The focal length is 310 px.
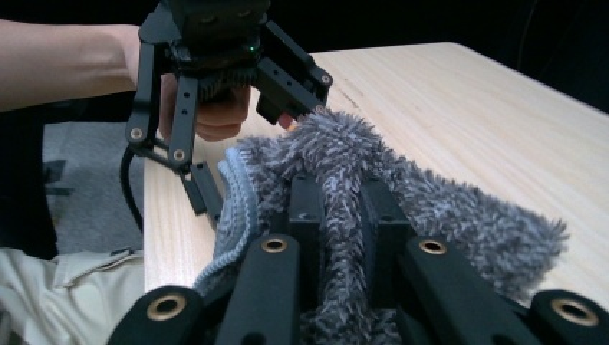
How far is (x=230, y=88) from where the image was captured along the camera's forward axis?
0.21m

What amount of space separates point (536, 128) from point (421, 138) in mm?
165

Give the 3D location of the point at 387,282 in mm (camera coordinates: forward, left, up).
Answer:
(77, -20, -27)

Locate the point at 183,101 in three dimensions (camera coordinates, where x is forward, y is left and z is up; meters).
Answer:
(0.167, 0.065, 0.038)

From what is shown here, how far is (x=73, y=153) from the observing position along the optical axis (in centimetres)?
136.0

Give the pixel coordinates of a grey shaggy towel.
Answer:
(401, 194)

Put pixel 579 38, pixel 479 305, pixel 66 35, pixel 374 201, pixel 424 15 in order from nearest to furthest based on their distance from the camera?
pixel 479 305 < pixel 374 201 < pixel 66 35 < pixel 424 15 < pixel 579 38

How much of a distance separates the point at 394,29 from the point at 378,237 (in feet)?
3.94

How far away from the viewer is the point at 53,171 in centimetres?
126.5

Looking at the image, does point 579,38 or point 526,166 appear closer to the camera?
point 526,166

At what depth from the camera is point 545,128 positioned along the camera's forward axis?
402 millimetres

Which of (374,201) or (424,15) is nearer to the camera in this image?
(374,201)

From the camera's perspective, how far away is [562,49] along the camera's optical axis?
1.30 m

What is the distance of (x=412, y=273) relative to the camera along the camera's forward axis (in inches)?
2.55

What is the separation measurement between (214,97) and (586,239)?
12.75 inches

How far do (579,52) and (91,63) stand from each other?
5.506 feet

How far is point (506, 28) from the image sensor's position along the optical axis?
140.2 cm

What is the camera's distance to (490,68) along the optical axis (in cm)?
55.6
